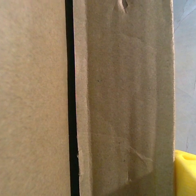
> How far off are the gripper fingertips from the paper box located at x=125, y=102?
About 1.5 inches.
